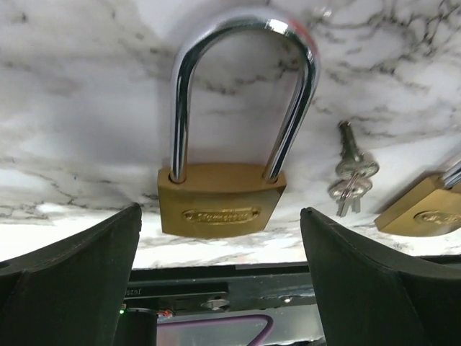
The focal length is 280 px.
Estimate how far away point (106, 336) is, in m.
0.11
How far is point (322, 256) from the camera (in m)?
0.12
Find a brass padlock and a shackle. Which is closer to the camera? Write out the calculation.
Brass padlock: pixel (223, 200), depth ≈ 12.6 cm
Shackle: pixel (264, 18), depth ≈ 7.9 cm
Compare the depths: 7.9 < 12.6
Closer to the camera: shackle
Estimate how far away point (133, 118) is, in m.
0.10
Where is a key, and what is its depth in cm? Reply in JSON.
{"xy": [353, 163], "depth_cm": 14.0}
